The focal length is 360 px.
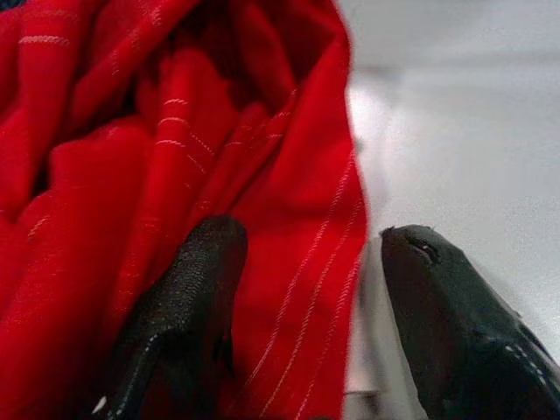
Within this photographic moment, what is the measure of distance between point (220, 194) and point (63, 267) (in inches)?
2.00

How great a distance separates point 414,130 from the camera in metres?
0.12

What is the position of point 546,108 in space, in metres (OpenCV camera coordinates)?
(0.094, -0.037, 0.120)

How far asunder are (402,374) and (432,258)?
34 millimetres

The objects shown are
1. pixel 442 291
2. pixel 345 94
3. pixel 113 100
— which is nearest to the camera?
pixel 442 291

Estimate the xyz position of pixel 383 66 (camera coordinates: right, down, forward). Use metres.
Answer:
(0.044, -0.062, 0.146)

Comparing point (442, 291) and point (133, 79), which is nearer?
point (442, 291)

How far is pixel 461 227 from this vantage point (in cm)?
10.3

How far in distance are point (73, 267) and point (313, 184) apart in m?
0.07

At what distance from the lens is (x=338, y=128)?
0.377 ft

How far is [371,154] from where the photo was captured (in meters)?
0.12

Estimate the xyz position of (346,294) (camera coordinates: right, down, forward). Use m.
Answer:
(0.018, 0.022, 0.094)

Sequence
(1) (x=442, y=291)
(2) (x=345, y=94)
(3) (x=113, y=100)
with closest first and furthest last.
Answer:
(1) (x=442, y=291) < (3) (x=113, y=100) < (2) (x=345, y=94)

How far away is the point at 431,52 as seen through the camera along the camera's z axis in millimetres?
145

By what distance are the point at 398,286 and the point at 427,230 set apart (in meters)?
0.02

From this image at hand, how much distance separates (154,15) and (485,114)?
113mm

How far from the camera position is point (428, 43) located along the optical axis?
0.488ft

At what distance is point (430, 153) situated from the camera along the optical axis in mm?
119

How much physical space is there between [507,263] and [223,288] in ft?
0.26

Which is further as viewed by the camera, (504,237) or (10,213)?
(504,237)

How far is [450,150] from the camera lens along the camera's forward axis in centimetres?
11.9

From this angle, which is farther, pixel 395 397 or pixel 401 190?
pixel 401 190

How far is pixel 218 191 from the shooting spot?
0.342 ft
